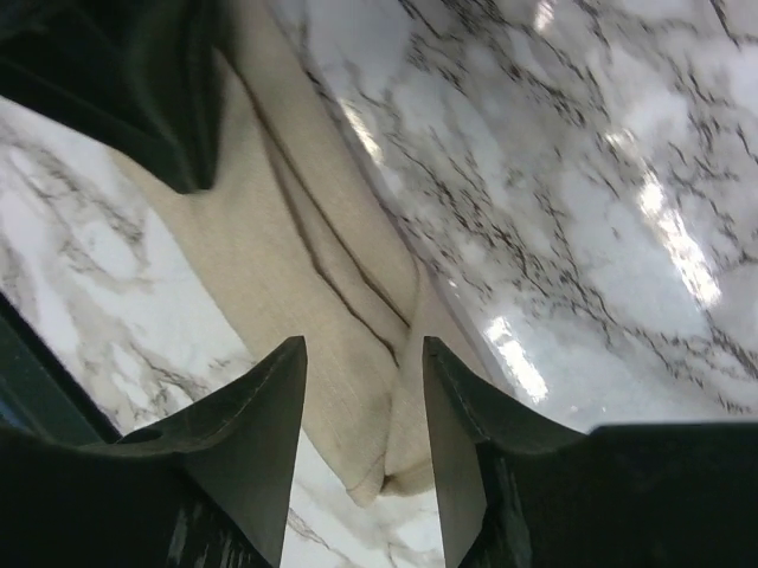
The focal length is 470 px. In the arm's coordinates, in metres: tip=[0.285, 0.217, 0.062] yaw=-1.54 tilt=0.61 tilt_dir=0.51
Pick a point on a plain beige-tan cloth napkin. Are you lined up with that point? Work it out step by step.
Plain beige-tan cloth napkin: at (290, 243)
Going straight down, the gripper lands at: (397, 303)
Offset right in the picture ~ -0.043 m
Offset up in the picture ~ 0.022 m
Picture right, in the arm's axes = (cos(yaw), sin(yaw)) = (cos(-1.54), sin(-1.54)) = (0.031, -1.000)
Picture up, in the arm's axes = (-sin(yaw), cos(yaw)) = (1.000, 0.031)
Move = offset right * picture right + offset up * picture up = -0.043 * (0.031, -1.000) + 0.022 * (1.000, 0.031) = (0.021, 0.044) m
Target = tip + move = (0.285, 0.217) + (0.021, 0.044) = (0.306, 0.261) m
Distance to move = sqrt(0.021**2 + 0.044**2) = 0.049 m
Lined up (within 0.02 m)? 0.049 >= 0.02, so no
